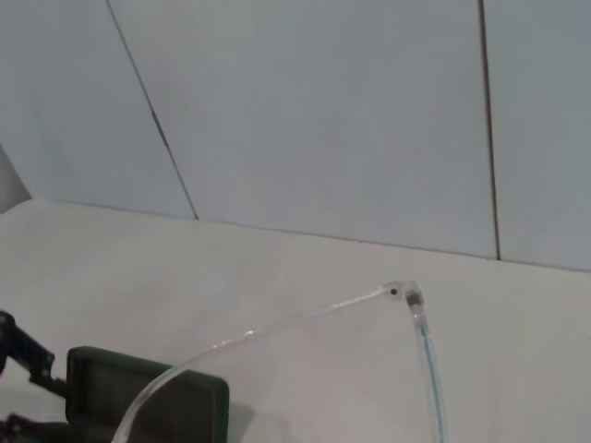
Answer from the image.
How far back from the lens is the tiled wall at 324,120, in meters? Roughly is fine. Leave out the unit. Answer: 0.56
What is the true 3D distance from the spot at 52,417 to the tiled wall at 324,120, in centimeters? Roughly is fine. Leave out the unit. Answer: 39
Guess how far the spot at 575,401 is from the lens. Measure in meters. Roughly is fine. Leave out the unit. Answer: 0.42
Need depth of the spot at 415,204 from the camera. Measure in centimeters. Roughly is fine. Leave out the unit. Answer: 58
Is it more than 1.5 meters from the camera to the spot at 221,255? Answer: No
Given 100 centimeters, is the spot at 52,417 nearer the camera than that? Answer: Yes
